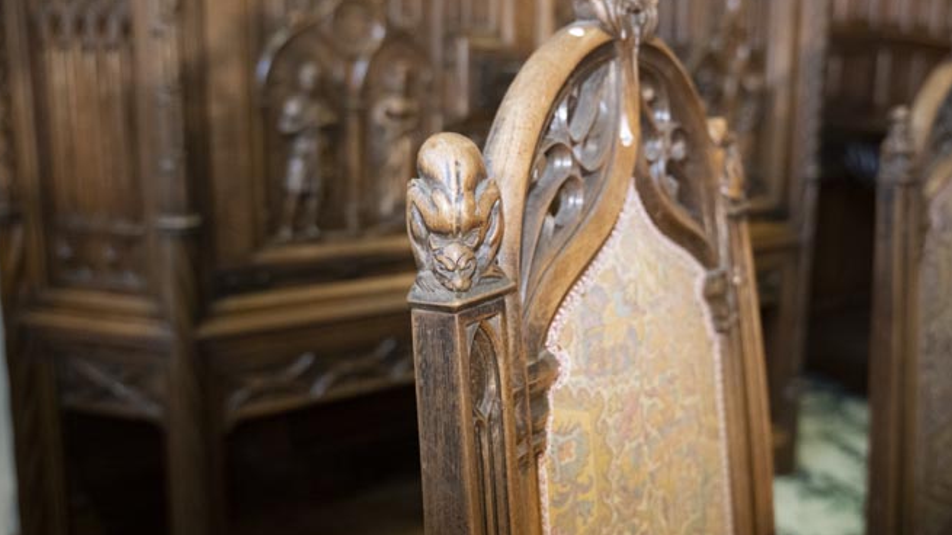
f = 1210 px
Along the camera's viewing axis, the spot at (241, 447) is 218.2 cm out.
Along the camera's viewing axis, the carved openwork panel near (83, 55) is 161.2 cm out.
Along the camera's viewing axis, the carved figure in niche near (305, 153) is 173.2 cm out.
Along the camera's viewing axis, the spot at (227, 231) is 167.2 cm out.
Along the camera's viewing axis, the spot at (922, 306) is 141.8 cm out.
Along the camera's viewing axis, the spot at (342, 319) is 175.6 cm out.
